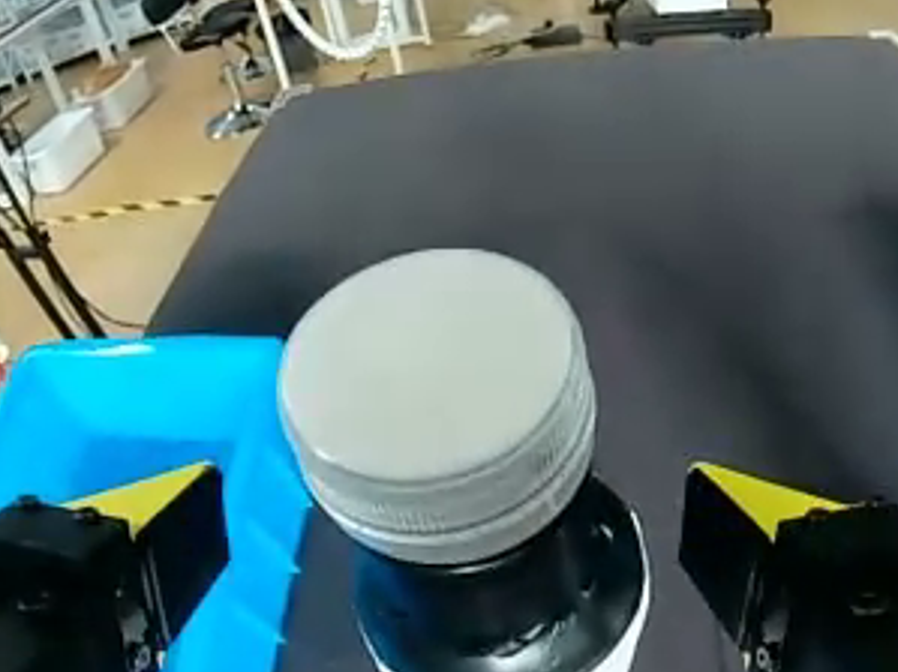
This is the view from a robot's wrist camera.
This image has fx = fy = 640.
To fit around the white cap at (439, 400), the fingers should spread 3.5 cm.
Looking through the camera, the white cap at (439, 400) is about 7.0 cm away.
